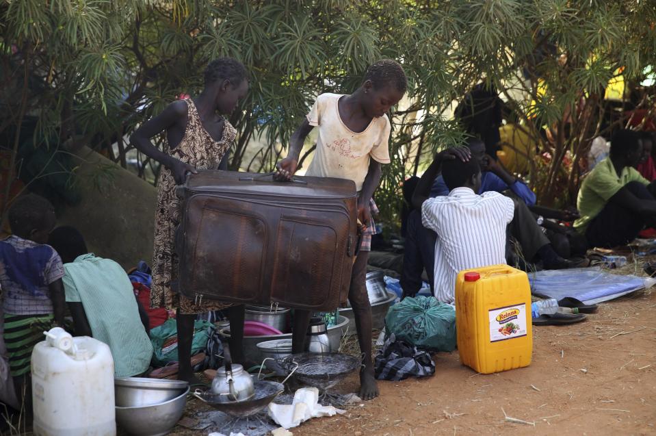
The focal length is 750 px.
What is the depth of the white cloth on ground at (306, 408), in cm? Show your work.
Edges: (267, 407), (345, 411)
Physical size: about 33.8 cm
Size in the image = sqrt((345 - 267)^2 + (411 - 407)^2) = 78 px
Distance = focal length * physical size / size in the image = 750 * 33.8 / 78 = 325.0 cm
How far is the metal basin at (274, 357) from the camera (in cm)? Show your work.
Edges: (275, 339), (275, 375)
Physical size: about 18.6 cm
Size in the image = 375 - 339 = 36 px
Distance = focal length * physical size / size in the image = 750 * 18.6 / 36 = 387.5 cm
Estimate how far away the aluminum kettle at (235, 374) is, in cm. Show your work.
Edges: (226, 344), (226, 399)
Physical size: about 22.6 cm
Size in the image = 399 - 344 = 55 px
Distance = focal length * physical size / size in the image = 750 * 22.6 / 55 = 308.2 cm
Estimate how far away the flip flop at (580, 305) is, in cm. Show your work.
Edges: (558, 300), (596, 311)
Physical size: about 26.0 cm
Size in the image = sqrt((596 - 558)^2 + (311 - 300)^2) = 40 px
Distance = focal length * physical size / size in the image = 750 * 26.0 / 40 = 487.5 cm
